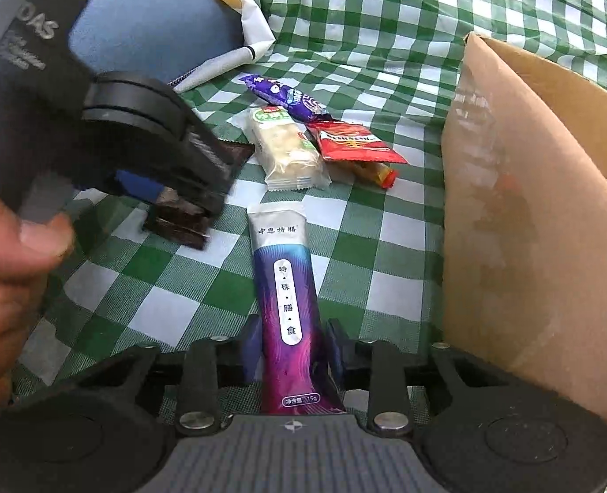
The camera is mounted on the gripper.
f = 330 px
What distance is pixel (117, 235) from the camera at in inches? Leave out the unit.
8.3
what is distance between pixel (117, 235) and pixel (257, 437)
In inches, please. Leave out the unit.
8.1
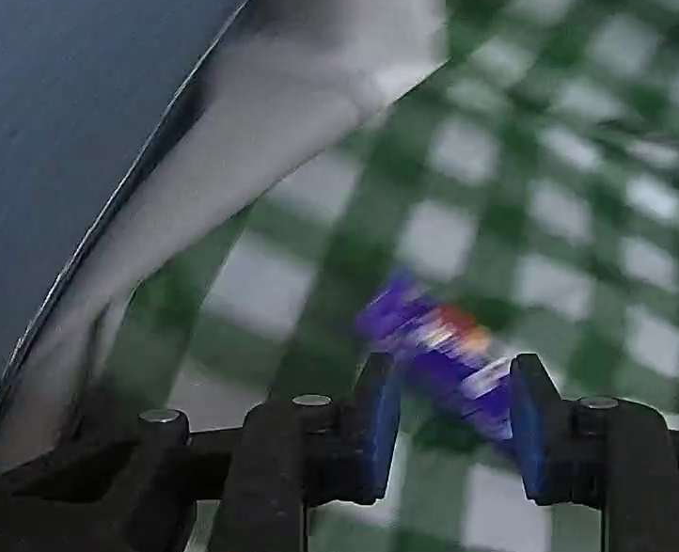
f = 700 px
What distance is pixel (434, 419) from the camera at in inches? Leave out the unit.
9.9
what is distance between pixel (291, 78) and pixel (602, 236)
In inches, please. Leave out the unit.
7.3
